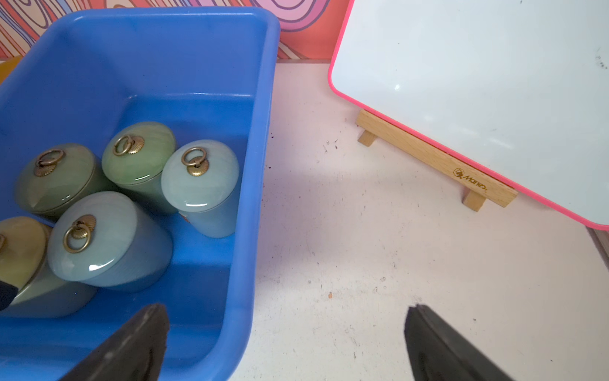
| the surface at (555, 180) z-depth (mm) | 270 |
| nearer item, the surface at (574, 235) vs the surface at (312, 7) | surface at (574, 235) |
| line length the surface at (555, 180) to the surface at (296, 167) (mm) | 288 |
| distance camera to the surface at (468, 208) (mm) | 343 |
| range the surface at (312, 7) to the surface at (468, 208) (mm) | 389 |
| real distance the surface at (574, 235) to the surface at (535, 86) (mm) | 203 |
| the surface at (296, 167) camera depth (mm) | 362 |
